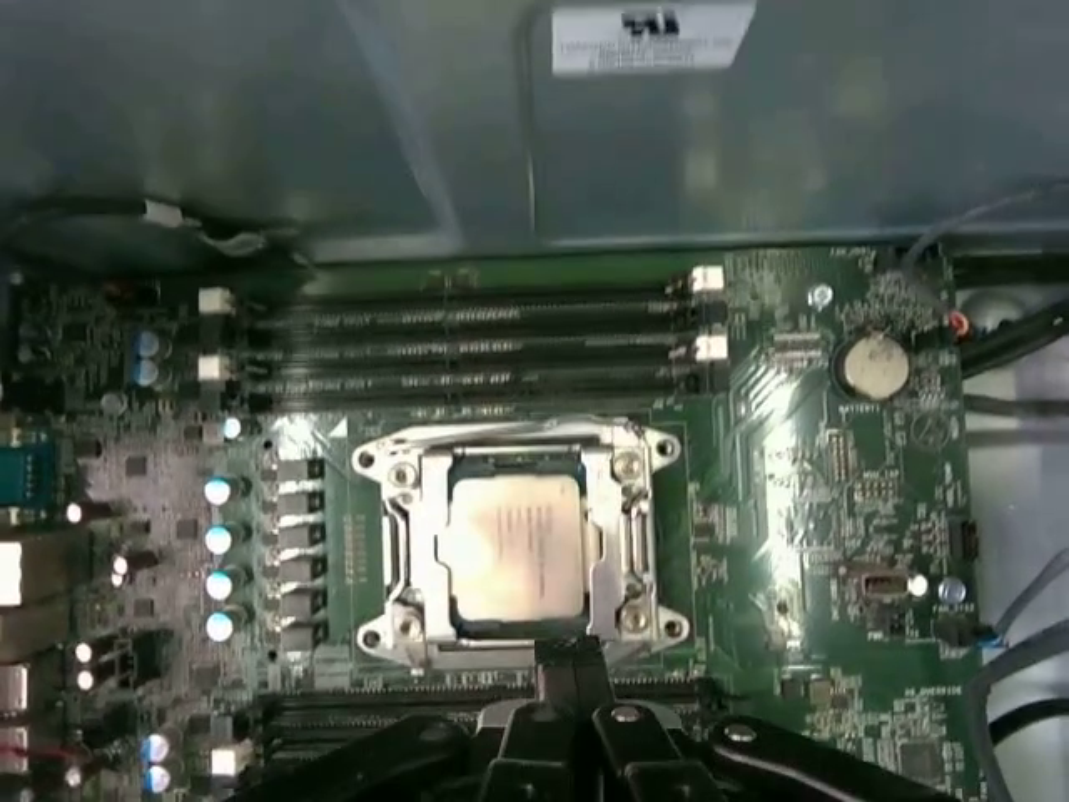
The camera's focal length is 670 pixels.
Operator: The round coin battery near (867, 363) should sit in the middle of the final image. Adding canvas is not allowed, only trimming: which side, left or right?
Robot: left
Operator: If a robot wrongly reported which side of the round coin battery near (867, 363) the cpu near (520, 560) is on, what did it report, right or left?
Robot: right
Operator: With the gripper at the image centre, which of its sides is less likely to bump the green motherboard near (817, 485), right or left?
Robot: left
